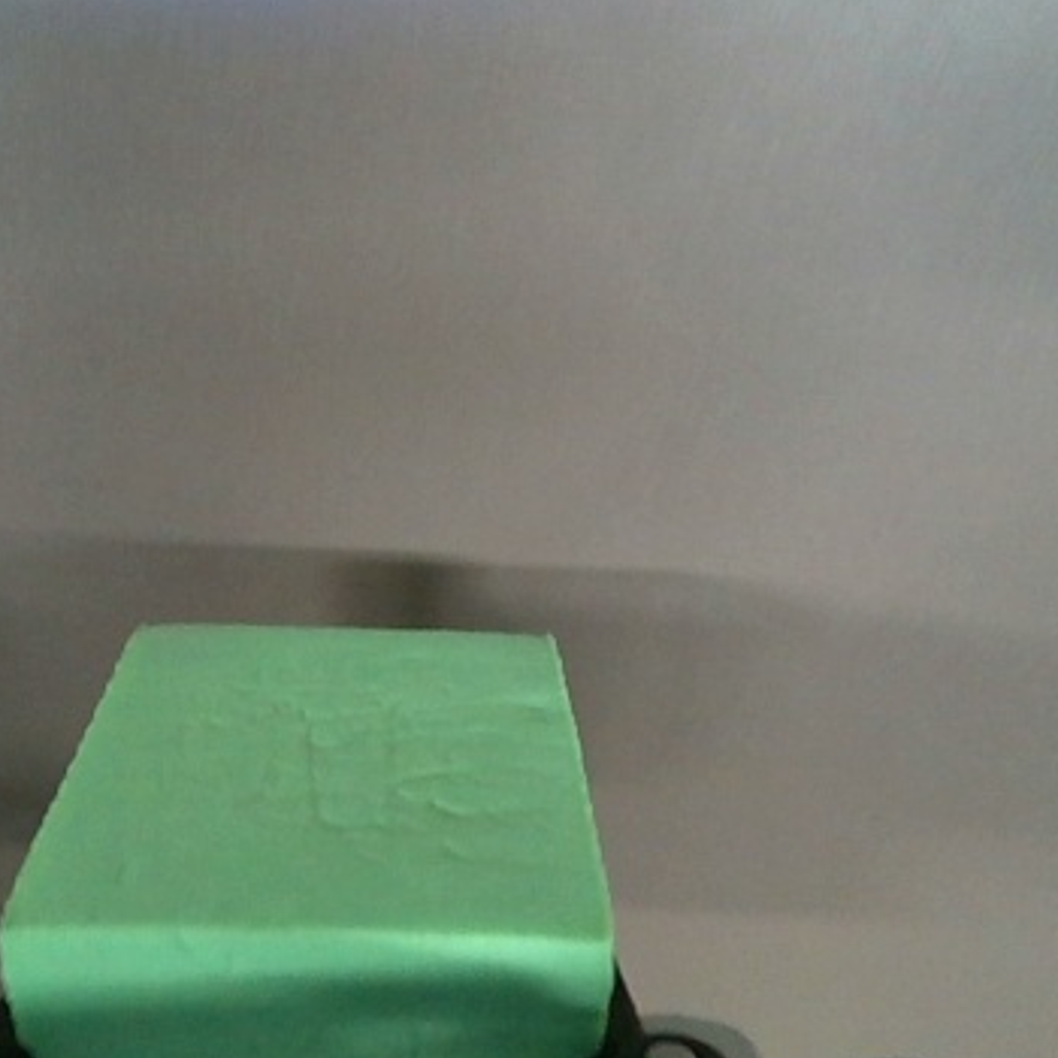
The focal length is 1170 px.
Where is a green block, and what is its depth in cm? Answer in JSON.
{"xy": [303, 935], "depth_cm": 10.7}
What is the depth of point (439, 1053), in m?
0.110
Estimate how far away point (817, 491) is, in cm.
17.8
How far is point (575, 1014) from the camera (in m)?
0.109
